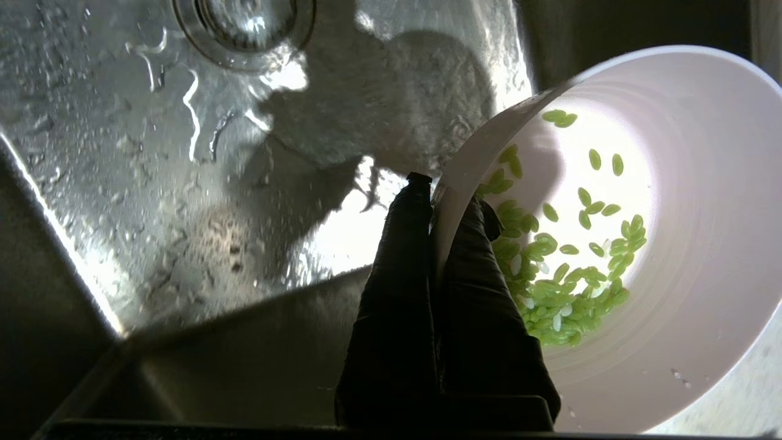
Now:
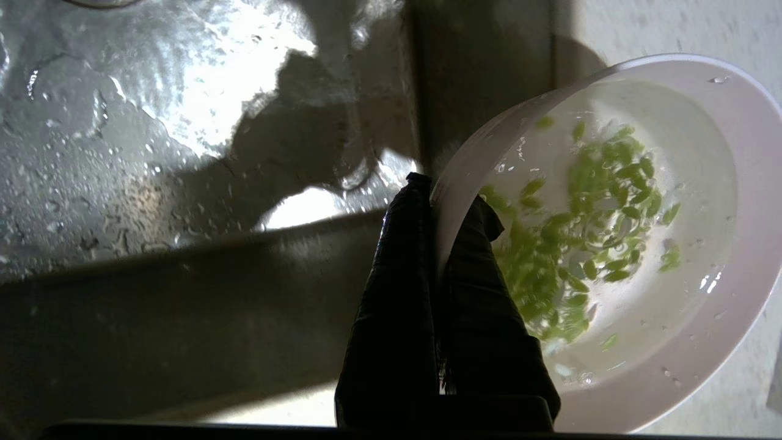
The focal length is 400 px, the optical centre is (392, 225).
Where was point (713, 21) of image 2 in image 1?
out of view
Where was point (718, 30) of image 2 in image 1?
out of view
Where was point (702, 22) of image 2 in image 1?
out of view
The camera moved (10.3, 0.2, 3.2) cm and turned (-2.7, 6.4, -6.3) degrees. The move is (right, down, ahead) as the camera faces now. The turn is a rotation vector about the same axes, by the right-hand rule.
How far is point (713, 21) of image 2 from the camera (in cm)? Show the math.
In image 1: out of view, so can't triangulate
Depth by eye ≈ 18.2 cm
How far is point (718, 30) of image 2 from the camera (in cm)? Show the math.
In image 1: out of view, so can't triangulate
Depth by eye ≈ 18.5 cm
